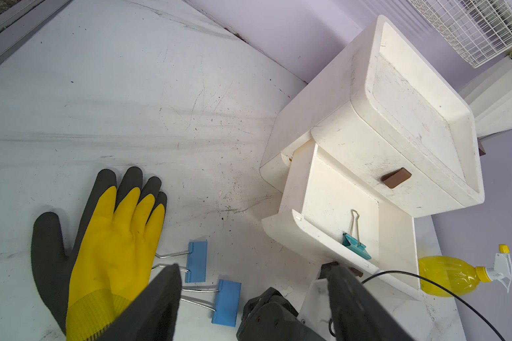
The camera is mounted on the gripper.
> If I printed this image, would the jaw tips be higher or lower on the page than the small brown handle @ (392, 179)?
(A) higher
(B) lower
B
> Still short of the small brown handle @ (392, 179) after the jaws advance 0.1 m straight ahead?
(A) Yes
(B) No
A
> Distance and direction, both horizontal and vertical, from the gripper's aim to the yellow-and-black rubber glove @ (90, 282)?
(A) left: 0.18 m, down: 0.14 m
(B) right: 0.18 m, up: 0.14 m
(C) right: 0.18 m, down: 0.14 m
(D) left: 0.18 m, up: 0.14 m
A
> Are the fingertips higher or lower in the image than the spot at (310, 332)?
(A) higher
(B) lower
A
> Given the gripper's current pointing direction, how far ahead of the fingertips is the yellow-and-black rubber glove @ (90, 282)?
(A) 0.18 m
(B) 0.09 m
B
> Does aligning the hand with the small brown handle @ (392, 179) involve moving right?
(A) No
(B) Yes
B
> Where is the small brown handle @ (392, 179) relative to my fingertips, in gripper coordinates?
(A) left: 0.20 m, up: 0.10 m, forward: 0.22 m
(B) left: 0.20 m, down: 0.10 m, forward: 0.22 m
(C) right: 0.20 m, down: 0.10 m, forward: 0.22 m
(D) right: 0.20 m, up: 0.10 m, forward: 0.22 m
C
